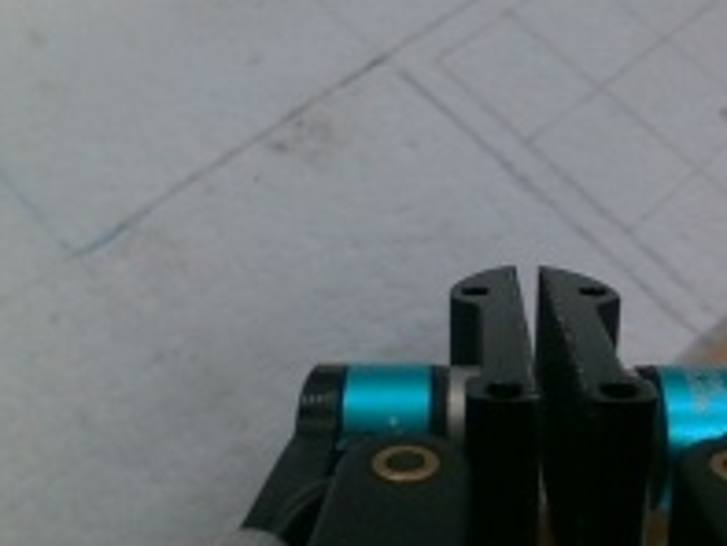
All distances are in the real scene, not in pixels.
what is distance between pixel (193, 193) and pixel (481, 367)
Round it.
3 in
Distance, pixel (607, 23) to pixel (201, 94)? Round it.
3 in
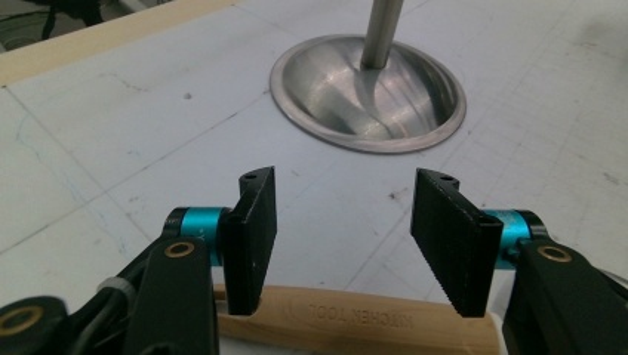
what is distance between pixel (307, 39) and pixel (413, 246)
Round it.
8 in
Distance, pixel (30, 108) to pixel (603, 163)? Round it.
15 in
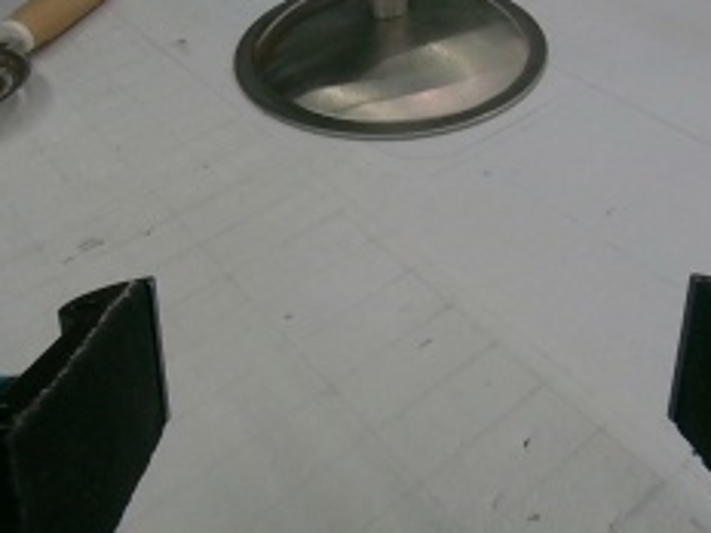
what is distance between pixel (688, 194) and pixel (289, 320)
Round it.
6 in
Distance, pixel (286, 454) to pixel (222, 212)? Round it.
4 in
